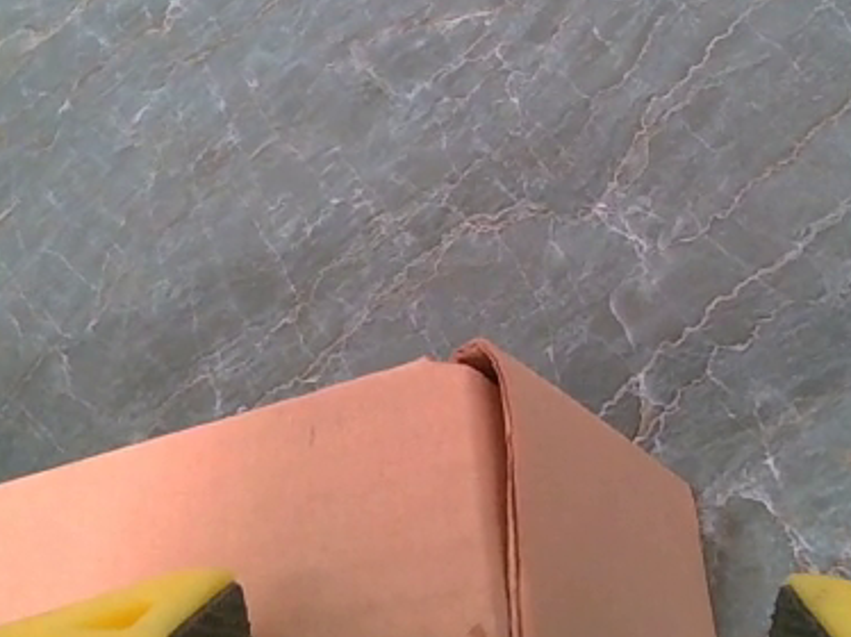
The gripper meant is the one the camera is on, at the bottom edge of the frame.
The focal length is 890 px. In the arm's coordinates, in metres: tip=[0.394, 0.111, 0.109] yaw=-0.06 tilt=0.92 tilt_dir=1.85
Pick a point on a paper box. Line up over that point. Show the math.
Paper box: at (465, 563)
Spot straight below the gripper: (511, 616)
Error right in the image ≈ -0.002 m
Error up in the image ≈ 0.005 m
Image right, in the arm's axes = (cos(yaw), sin(yaw)) = (cos(-0.06), sin(-0.06)) = (0.998, -0.060)
Image up, in the arm's axes = (-sin(yaw), cos(yaw)) = (0.060, 0.998)
Move = error right * image right + error up * image up = -0.002 * (0.998, -0.060) + 0.005 * (0.060, 0.998) = (-0.002, 0.005) m
New position = tip + move = (0.394, 0.111) + (-0.002, 0.005) = (0.392, 0.116) m
Distance to move = sqrt((-0.002)^2 + 0.005^2) = 0.005 m
Already lined up (within 0.02 m)? 0.005 < 0.02, so yes
